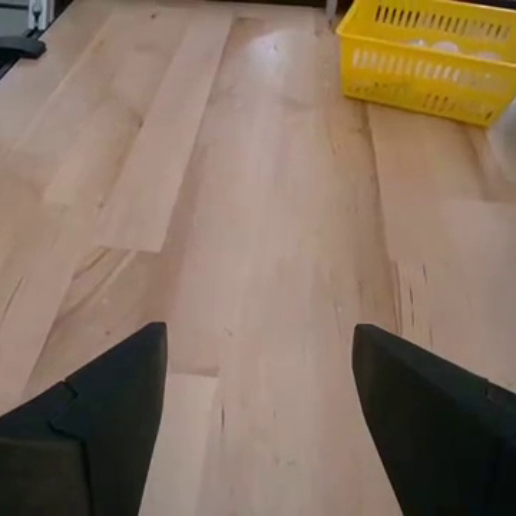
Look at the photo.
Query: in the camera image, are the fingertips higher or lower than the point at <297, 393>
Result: higher
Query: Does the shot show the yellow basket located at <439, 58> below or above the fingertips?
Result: above
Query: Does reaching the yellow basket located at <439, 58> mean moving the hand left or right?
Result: right
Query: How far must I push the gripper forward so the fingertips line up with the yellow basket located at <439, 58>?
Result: approx. 28.9 centimeters
